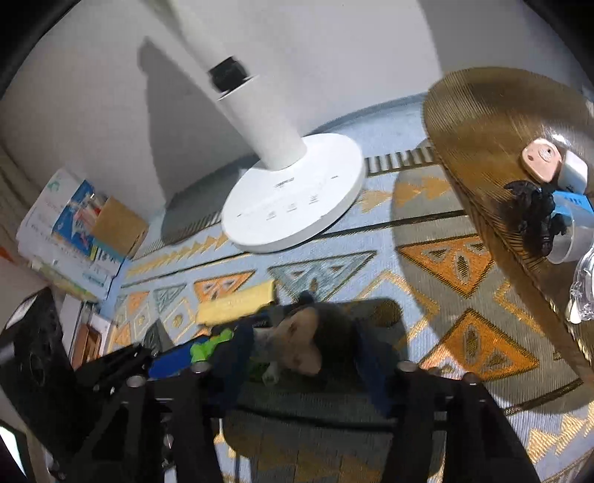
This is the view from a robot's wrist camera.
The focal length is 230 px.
**Question:** Next, the distance between point (150, 284) and point (201, 199).
Options: 3 inches | 13 inches | 27 inches | 6 inches
**Answer:** 6 inches

**Question:** Find the depth of point (281, 74).
Options: 35 inches | 13 inches | 21 inches | 8 inches
**Answer:** 8 inches

**Question:** Tell me: point (434, 316) or point (150, 284), which is nearer the camera?
Options: point (150, 284) | point (434, 316)
**Answer:** point (434, 316)

**Question:** For point (398, 308) and point (201, 199), which is farther from the camera?
Options: point (398, 308) | point (201, 199)
**Answer:** point (201, 199)

**Question:** how far apart point (398, 308) and point (281, 74)
Options: 10 inches | 2 inches | 6 inches | 4 inches
**Answer:** 10 inches

